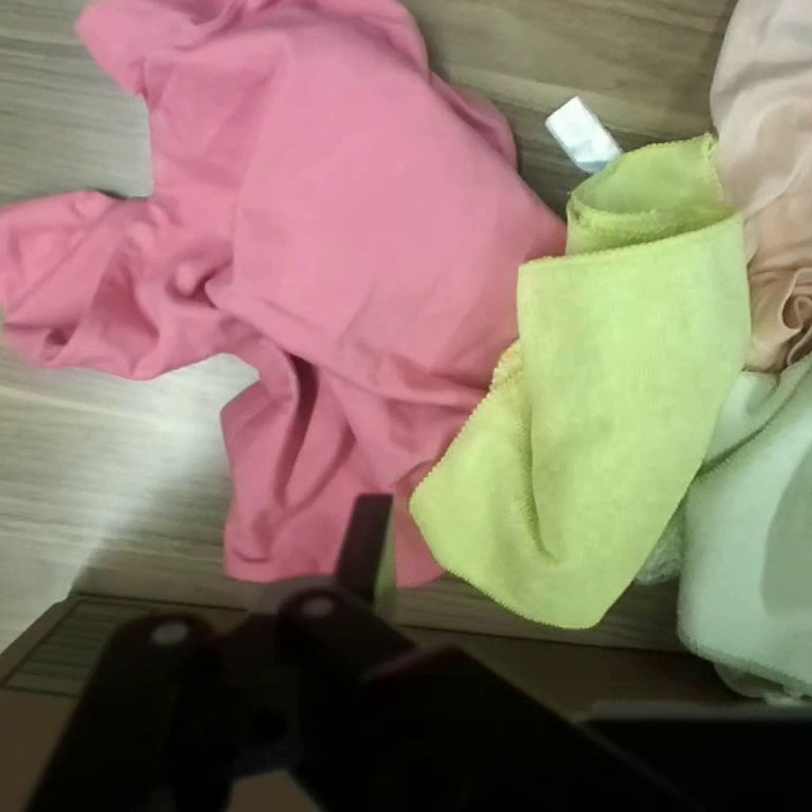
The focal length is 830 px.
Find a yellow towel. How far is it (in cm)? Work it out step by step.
Location: (552, 492)
Opposite edges: (499, 602), (713, 149)
Apparent size = sqrt((713 - 499)^2 + (602 - 149)^2) = 501 px
Actual size ≈ 21.2 cm
Distance from the camera = focal length * actual size / apparent size = 830 * 21.2 / 501 = 35.1 cm
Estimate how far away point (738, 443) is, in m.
0.35
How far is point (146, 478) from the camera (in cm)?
39.2
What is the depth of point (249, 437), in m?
0.36
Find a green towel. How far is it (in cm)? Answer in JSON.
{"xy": [806, 430], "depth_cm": 33.3}
